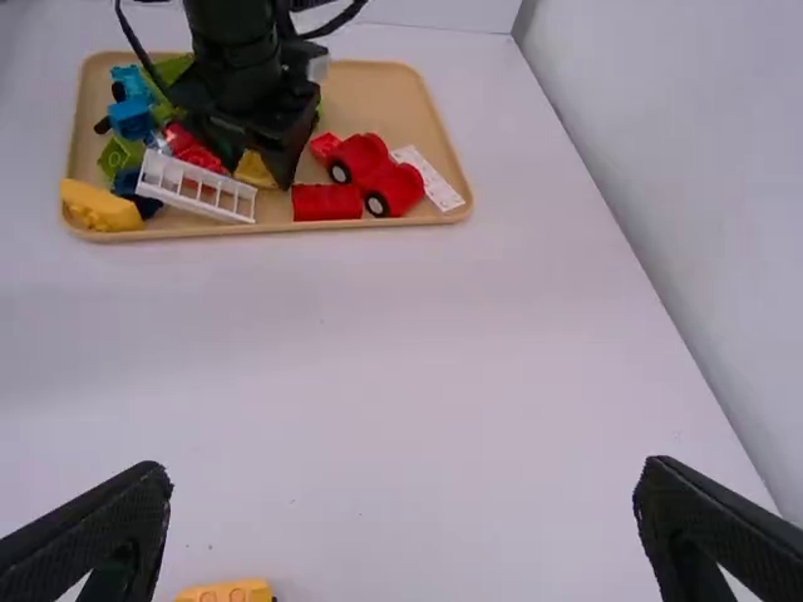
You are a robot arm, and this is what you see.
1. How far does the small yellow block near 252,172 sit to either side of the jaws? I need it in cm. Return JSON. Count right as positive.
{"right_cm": -14}
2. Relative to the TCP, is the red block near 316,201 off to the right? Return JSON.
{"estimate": false}
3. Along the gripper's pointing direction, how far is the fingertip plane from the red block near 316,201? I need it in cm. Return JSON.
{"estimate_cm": 38}
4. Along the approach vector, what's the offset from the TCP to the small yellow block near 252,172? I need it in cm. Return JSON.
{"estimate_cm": 40}
